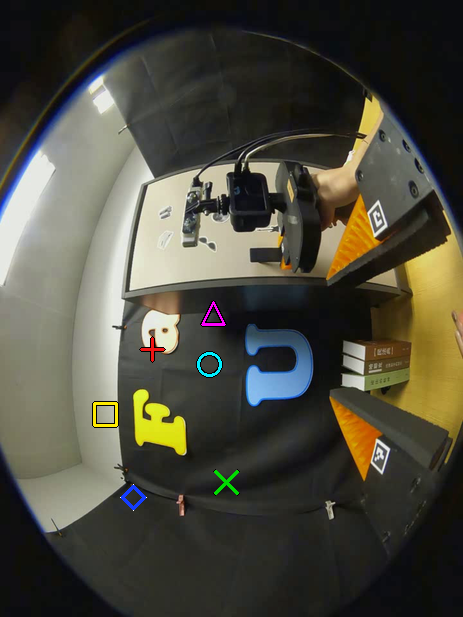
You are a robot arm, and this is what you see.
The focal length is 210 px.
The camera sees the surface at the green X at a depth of 0.59 m.
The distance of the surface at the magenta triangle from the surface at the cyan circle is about 0.22 m.
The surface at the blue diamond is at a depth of 0.53 m.
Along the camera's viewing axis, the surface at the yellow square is 0.85 m out.
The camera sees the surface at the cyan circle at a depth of 0.80 m.
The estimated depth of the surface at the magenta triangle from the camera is 0.87 m.
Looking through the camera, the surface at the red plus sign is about 0.88 m away.
